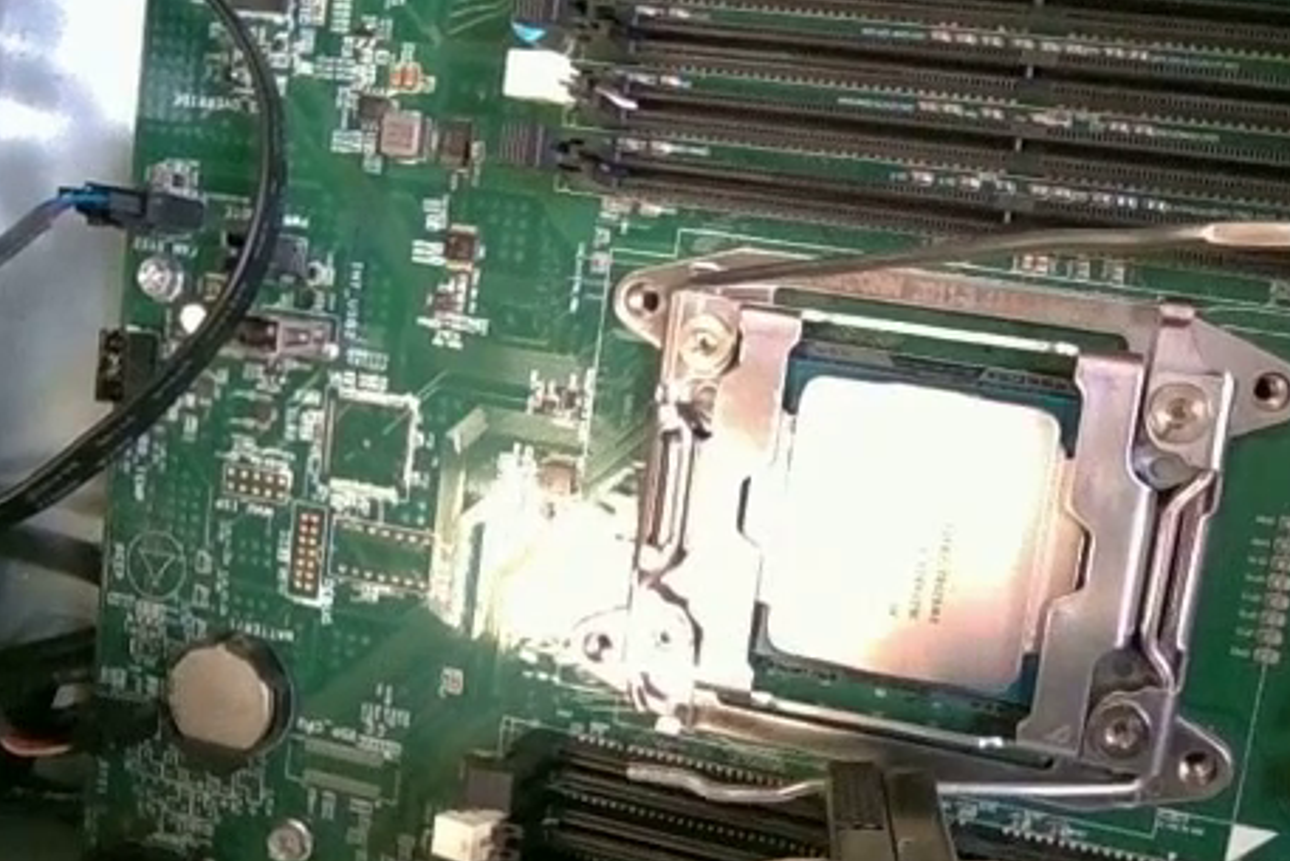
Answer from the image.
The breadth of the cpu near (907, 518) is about 40mm.
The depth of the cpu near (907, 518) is 162mm.
